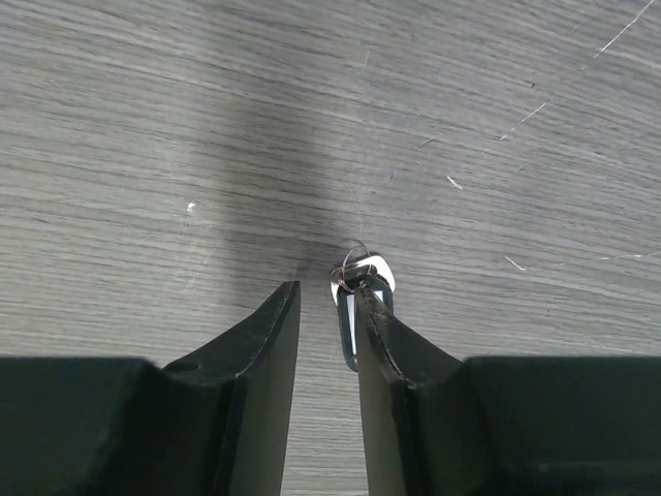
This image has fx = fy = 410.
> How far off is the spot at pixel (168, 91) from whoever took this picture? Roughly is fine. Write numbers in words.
Thirteen centimetres.
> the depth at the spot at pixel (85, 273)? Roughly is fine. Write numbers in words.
Fourteen centimetres.
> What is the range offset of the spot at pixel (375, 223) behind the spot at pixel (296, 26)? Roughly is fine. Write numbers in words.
Three centimetres.
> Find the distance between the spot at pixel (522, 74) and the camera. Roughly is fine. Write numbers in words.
Fourteen centimetres.
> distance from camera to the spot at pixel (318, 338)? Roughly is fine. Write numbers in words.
Seventeen centimetres.
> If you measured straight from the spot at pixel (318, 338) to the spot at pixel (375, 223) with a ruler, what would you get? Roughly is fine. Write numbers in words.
Five centimetres.
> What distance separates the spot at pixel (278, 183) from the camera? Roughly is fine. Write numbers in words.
Fourteen centimetres.
